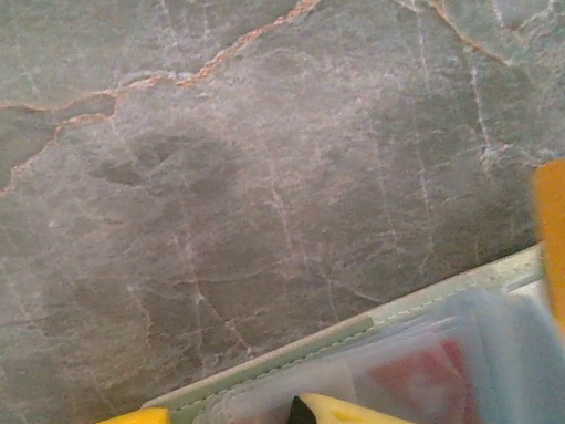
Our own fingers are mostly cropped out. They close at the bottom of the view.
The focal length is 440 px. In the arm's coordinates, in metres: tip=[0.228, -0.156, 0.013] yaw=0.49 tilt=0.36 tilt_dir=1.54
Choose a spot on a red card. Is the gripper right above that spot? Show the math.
Red card: at (421, 376)
Where the gripper would land: (230, 407)
Offset right in the image ≈ 0.046 m
Offset up in the image ≈ 0.004 m
Image right, in the arm's axes = (cos(yaw), sin(yaw)) = (cos(0.49), sin(0.49)) = (0.882, 0.471)
Image up, in the arm's axes = (-sin(yaw), cos(yaw)) = (-0.471, 0.882)
Move = offset right * image right + offset up * image up = 0.046 * (0.882, 0.471) + 0.004 * (-0.471, 0.882) = (0.039, 0.025) m
Target = tip + move = (0.228, -0.156) + (0.039, 0.025) = (0.267, -0.131) m
Distance to move = sqrt(0.039^2 + 0.025^2) = 0.046 m
Lined up (within 0.02 m)? 0.046 >= 0.02, so no
